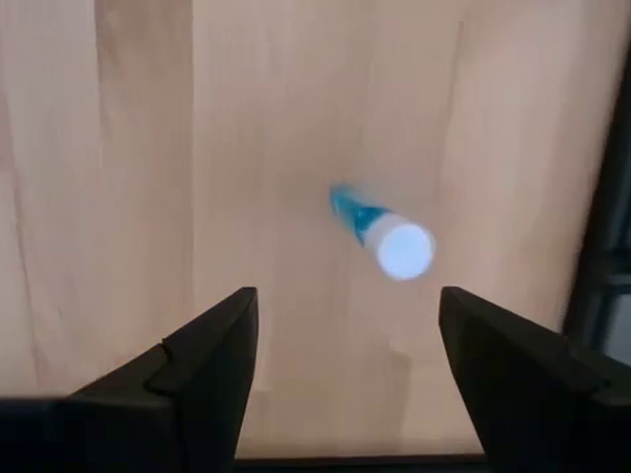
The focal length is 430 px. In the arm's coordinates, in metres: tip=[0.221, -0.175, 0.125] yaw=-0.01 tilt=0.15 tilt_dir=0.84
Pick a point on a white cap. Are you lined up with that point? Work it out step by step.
White cap: pixel (392, 242)
Spot straight below the gripper: (310, 204)
Error right in the picture: about 0.023 m
Error up in the picture: about 0.001 m
Picture right, in the arm's axes = (cos(yaw), sin(yaw)) = (cos(-0.01), sin(-0.01)) = (1.000, -0.010)
Picture up, in the arm's axes = (-sin(yaw), cos(yaw)) = (0.010, 1.000)
Move = error right * picture right + error up * picture up = 0.023 * (1.000, -0.010) + 0.001 * (0.010, 1.000) = (0.023, 0.001) m
Goal = tip + move = (0.221, -0.175) + (0.023, 0.001) = (0.244, -0.174) m
Length of the move = sqrt(0.023^2 + 0.001^2) = 0.023 m
Lined up (within 0.02 m)? 0.023 >= 0.02, so no
